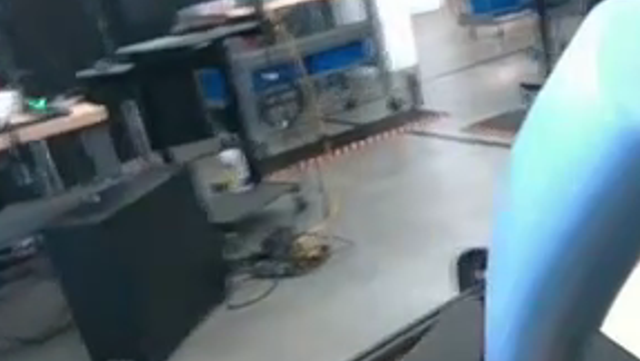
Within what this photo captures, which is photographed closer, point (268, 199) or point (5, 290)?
point (5, 290)

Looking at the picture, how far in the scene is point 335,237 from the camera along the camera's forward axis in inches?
130.13

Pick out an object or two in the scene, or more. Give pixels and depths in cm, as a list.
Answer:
- pale-blue spoon handle (585, 192): 5.5 cm

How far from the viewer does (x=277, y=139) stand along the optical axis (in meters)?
4.225

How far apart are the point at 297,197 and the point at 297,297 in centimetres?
110.0

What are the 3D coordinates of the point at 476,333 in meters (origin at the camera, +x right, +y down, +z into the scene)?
(0.020, 0.020, 0.091)

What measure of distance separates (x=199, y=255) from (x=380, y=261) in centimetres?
70.3

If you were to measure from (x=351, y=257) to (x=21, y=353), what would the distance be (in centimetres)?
129.6

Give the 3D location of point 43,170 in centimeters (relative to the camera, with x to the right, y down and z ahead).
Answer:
(-102.0, -3.3, 293.6)

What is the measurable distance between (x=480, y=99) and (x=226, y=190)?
207.9cm

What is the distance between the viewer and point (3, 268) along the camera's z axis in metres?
3.101

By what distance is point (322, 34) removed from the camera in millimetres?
4835

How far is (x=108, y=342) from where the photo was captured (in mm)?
2517

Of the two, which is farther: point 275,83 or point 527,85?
point 527,85

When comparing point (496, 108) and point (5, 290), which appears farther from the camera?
point (496, 108)

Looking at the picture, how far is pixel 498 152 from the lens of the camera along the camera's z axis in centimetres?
396.9

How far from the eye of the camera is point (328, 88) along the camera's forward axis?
5008 mm

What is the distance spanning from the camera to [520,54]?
5.796 meters
